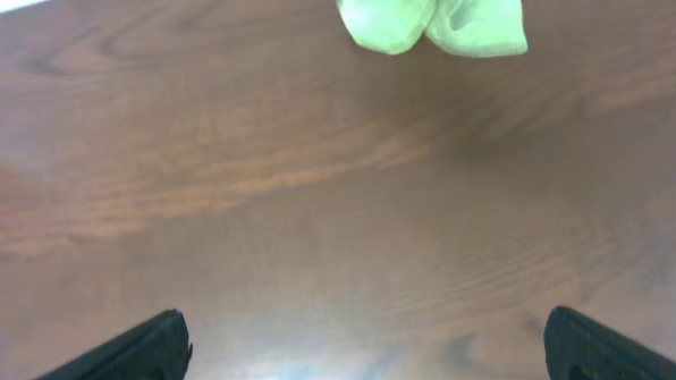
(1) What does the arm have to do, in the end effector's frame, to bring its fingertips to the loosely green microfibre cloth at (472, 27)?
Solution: 4.7 in right; 3.1 in up; 14.4 in forward
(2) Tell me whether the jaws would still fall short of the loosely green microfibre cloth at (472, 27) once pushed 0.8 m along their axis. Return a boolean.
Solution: false
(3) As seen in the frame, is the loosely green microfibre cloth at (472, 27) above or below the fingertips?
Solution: above
